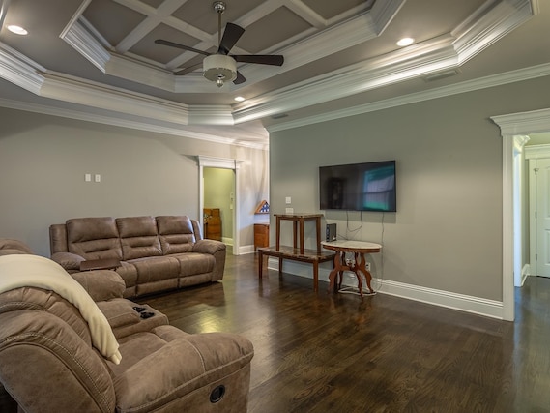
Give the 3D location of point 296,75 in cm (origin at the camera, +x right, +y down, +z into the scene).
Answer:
(27, -167, 406)

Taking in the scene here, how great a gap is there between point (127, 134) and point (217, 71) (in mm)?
3278

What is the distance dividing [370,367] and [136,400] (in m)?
1.92

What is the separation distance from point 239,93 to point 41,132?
2921 mm

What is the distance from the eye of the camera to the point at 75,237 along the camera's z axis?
4.37 meters

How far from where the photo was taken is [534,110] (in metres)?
3.21

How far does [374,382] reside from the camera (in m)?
2.27

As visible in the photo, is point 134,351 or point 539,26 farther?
point 539,26

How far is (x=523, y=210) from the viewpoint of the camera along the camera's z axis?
506 cm

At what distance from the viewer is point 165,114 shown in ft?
17.4

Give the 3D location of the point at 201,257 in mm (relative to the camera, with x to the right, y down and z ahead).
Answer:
(-1101, 768, 4779)

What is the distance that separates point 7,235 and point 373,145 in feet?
17.0

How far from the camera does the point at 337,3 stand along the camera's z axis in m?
2.88

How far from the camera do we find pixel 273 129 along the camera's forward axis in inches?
226

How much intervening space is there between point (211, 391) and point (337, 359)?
1577mm

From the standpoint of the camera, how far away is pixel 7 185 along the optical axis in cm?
436

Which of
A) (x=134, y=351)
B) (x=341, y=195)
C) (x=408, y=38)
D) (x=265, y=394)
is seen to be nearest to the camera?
(x=134, y=351)

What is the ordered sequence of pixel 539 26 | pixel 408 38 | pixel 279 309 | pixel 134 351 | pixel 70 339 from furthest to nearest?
1. pixel 279 309
2. pixel 408 38
3. pixel 539 26
4. pixel 134 351
5. pixel 70 339

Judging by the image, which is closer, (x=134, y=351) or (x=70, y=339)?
(x=70, y=339)

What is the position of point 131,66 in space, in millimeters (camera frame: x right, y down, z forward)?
(-1853, -1817, 4132)

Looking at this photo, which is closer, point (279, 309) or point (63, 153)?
point (279, 309)

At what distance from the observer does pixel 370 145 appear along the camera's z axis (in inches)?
177

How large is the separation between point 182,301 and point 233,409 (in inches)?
115
